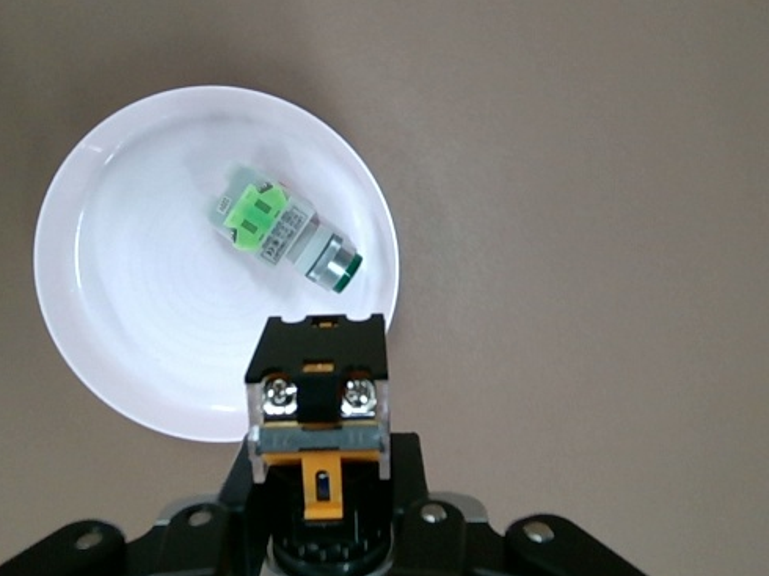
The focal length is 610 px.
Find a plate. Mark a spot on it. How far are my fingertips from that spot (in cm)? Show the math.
Where the fingertips would meet: at (330, 465), depth ≈ 16.4 cm
Plate: at (156, 311), depth ≈ 32.6 cm
Forward = object depth - fingertip depth = 32.6 - 16.4 = 16.2 cm
Right of the fingertips ≈ -10.5 cm
Down from the fingertips ≈ -2.4 cm
Straight-line distance = √(forward² + right² + down²) = √(16.2² + (-10.5)² + (-2.4)²) = 19.5 cm
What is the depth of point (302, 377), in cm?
11.8
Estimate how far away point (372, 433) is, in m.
0.117
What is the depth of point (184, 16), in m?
0.308
